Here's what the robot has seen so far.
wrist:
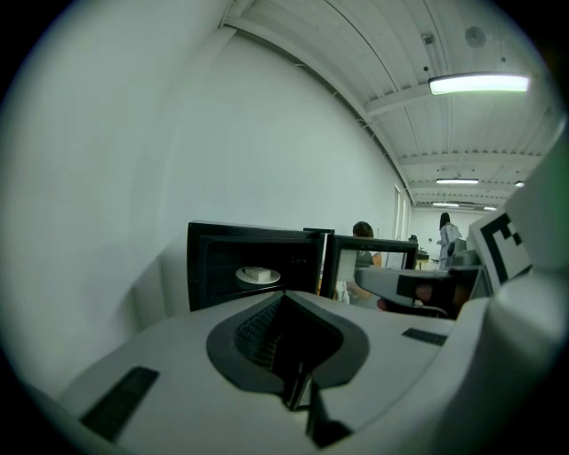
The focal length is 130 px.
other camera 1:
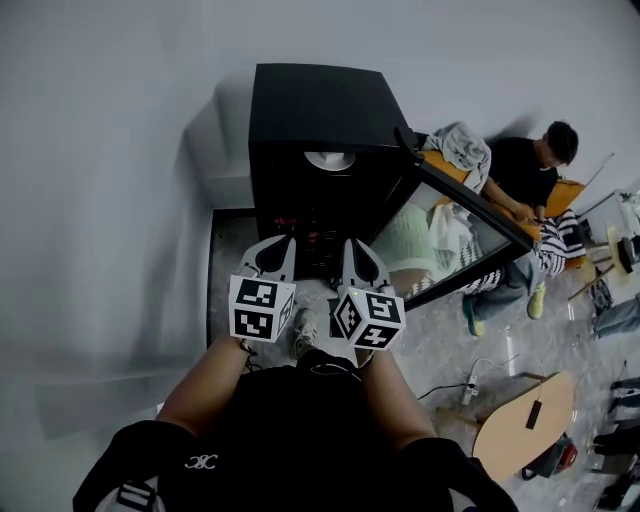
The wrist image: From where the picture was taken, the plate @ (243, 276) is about 16 inches away.
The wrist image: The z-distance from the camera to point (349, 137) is 54 inches.
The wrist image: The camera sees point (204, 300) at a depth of 9 inches.
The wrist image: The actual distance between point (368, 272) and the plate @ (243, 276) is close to 14 inches.
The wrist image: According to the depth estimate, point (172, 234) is 21 inches from the camera.
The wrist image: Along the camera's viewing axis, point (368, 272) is 5 inches out.
